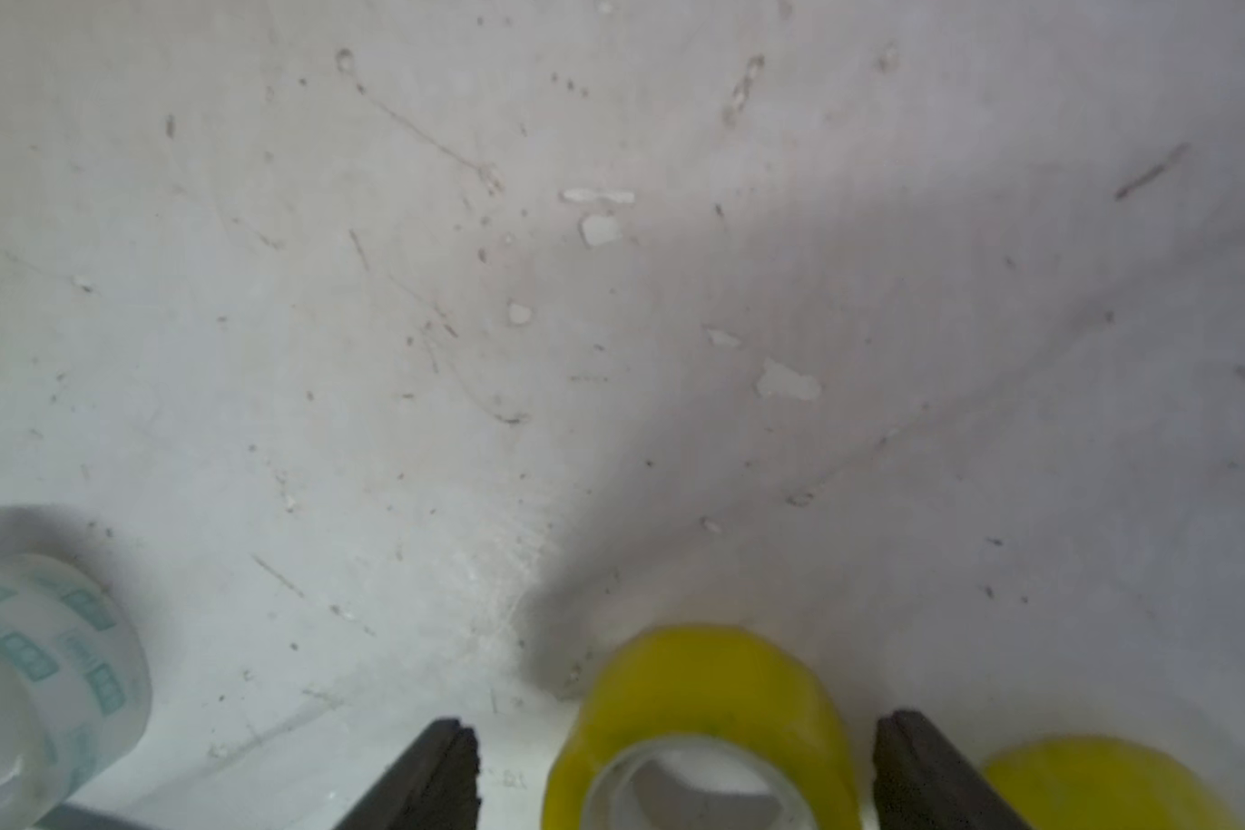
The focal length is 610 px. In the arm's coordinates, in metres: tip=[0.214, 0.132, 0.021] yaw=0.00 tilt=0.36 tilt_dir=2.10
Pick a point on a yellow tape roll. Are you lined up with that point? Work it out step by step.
Yellow tape roll: pixel (704, 801)
Going straight down, the gripper lands at: (674, 747)
Offset right in the picture ≈ 0.004 m
Offset up in the picture ≈ -0.016 m
Picture right, in the arm's axes = (cos(yaw), sin(yaw)) = (cos(0.00), sin(0.00)) = (1.000, 0.000)
Picture up, in the arm's axes = (-sin(yaw), cos(yaw)) = (0.000, 1.000)
Move = offset right · picture right + offset up · picture up = 0.004 · (1.000, 0.000) + (-0.016) · (0.000, 1.000) = (0.004, -0.016) m
New position = tip + move = (0.214, 0.132) + (0.004, -0.016) = (0.218, 0.116) m
Length of the move = √(0.004² + (-0.016)²) = 0.016 m
Lined up (within 0.02 m)? 0.016 < 0.02, so yes
